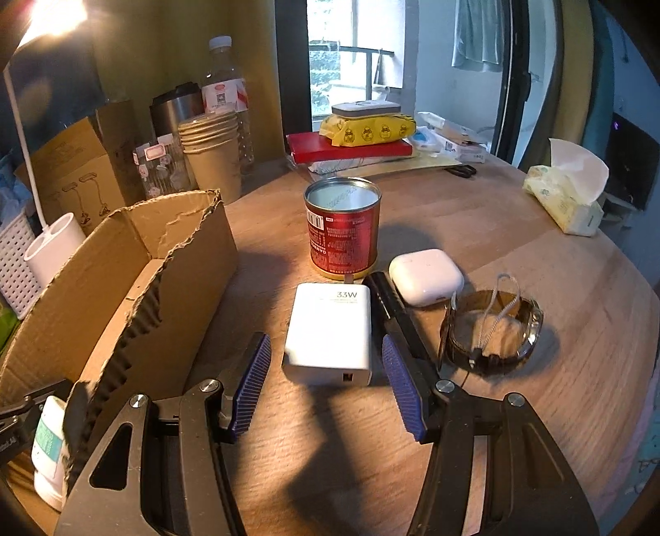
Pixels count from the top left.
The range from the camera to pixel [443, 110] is 192 centimeters.
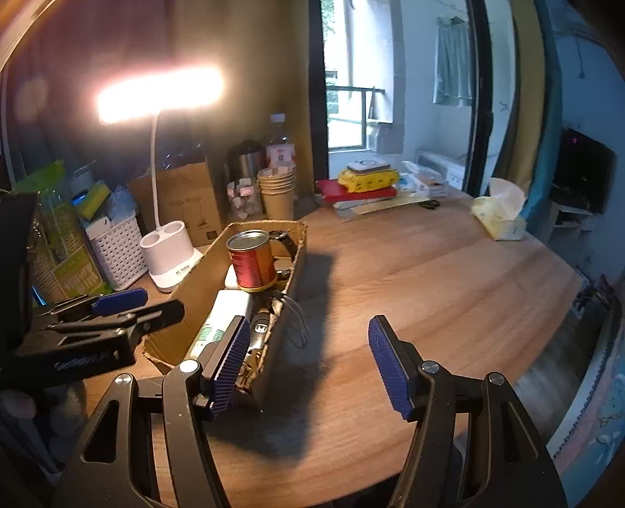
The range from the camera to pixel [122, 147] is 38 centimeters.
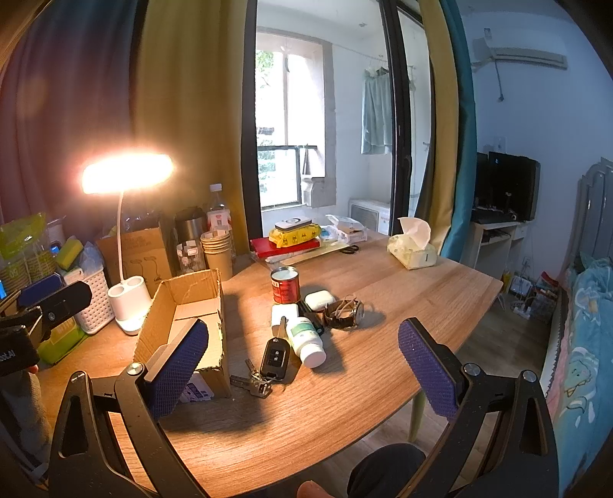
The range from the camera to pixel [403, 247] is 57 centimeters.
